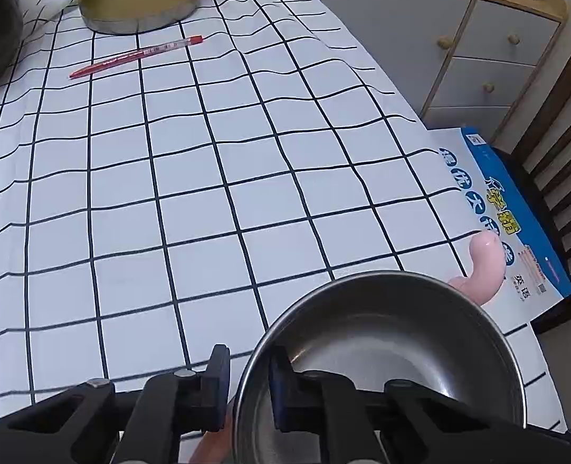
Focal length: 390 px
how far point [125, 261] from point [400, 420]
Answer in inches. Just the number.

7.8

dist point [172, 305] to point [375, 452] (inches)? Just the number.

7.0

I'm wondering how far point [29, 444] is from point [558, 390]. Answer in inches. Just the number.

45.4

the depth at point [558, 390] (inches)? Just the number.

31.9

Please tell me the depth of point [400, 420] as seen from the camera. Answer in inches. Just the number.

3.1

